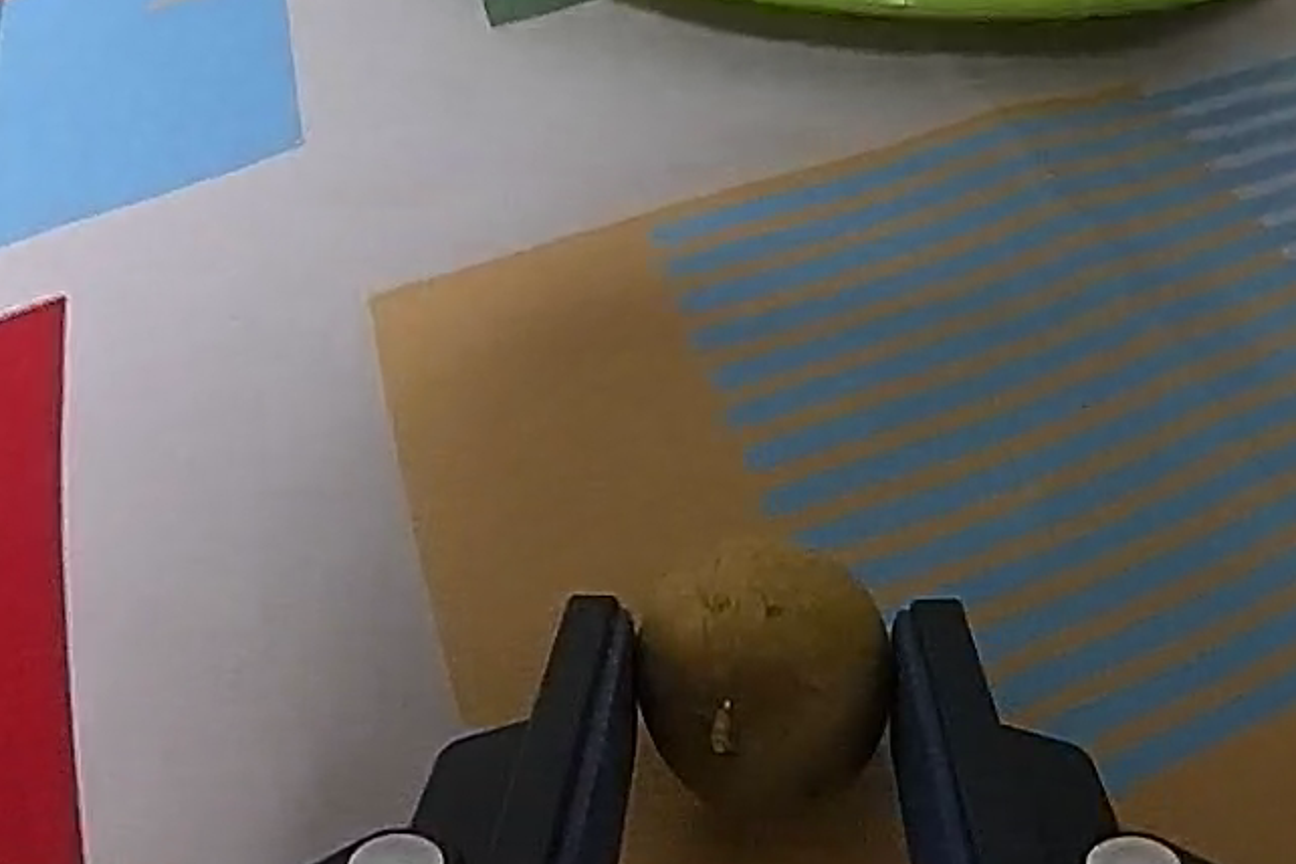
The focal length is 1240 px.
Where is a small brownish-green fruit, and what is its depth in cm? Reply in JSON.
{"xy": [768, 667], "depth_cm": 10.8}
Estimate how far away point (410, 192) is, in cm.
18.6
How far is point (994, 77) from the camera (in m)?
0.198
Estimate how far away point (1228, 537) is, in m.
0.144
